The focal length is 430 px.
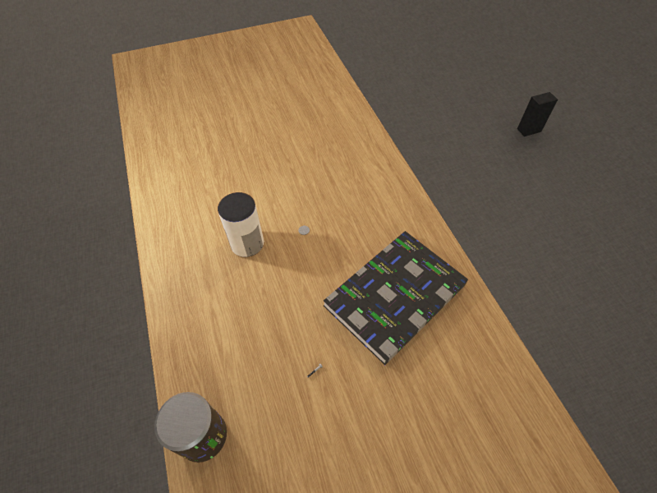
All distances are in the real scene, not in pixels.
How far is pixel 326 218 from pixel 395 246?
0.525 feet

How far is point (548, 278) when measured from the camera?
1.84 meters

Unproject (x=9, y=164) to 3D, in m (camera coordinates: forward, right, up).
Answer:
(2.252, -1.674, 0.429)

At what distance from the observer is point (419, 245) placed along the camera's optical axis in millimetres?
822

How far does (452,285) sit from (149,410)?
127.8 centimetres

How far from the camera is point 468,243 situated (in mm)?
1946

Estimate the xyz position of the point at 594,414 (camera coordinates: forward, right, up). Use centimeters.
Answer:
(153.0, 94.7, -59.9)

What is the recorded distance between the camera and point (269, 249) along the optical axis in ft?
2.77

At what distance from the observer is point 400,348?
71.8 cm

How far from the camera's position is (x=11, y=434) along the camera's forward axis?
1.51 metres

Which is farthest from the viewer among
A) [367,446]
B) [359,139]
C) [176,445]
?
[359,139]

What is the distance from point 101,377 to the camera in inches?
63.78

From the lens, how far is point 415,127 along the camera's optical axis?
2383 millimetres

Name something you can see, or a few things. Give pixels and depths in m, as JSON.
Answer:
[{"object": "book", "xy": [394, 296], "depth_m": 0.761}, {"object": "can", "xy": [241, 223], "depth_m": 0.746}]

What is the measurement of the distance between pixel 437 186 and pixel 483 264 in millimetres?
481

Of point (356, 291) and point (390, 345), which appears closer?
point (390, 345)

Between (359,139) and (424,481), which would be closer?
(424,481)

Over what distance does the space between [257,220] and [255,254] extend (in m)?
0.09
